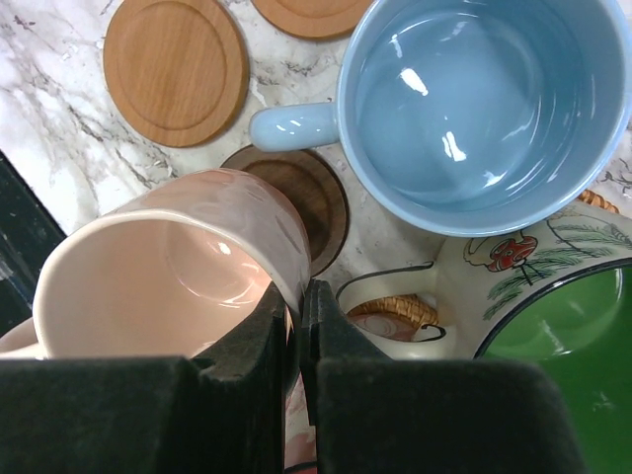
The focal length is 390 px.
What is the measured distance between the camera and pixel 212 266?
0.606 ft

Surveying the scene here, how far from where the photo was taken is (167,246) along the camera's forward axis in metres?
0.176

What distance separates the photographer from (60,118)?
254mm

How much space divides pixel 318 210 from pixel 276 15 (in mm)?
109

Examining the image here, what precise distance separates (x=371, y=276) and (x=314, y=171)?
71mm

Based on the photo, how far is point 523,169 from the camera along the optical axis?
0.577ft

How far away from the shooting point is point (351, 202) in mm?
234

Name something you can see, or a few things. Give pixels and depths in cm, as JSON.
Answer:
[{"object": "dark brown coaster", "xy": [314, 197], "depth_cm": 23.1}, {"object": "blue cup", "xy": [474, 99], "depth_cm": 19.5}, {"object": "pink cup", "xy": [169, 268], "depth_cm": 17.9}]

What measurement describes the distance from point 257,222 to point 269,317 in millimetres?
36

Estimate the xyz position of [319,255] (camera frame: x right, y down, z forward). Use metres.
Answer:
(0.001, 0.010, 0.240)

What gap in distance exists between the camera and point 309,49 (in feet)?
0.705

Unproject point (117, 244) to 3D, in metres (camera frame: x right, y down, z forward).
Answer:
(-0.074, 0.002, 0.143)

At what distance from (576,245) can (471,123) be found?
0.098m

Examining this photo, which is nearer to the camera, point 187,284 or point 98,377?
point 98,377

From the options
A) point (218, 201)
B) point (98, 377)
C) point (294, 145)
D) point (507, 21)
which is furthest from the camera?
point (507, 21)

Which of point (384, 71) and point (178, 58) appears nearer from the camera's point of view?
point (384, 71)

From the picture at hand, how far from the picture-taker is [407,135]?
8.11 inches

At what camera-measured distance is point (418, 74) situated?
197 millimetres
